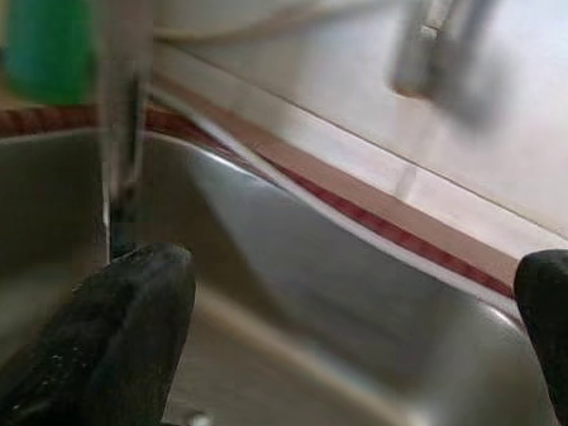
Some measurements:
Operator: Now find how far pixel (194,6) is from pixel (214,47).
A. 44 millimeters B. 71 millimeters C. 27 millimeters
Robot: A
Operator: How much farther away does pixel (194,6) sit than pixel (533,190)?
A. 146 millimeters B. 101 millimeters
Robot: B
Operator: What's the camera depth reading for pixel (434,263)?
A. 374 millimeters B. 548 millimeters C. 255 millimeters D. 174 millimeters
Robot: A
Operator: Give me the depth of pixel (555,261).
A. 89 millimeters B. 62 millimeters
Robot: A
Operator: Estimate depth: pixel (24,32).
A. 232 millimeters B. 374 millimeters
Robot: B
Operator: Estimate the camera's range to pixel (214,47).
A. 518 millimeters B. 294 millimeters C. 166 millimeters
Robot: A
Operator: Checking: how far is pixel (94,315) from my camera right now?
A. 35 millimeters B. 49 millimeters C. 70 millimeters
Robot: C
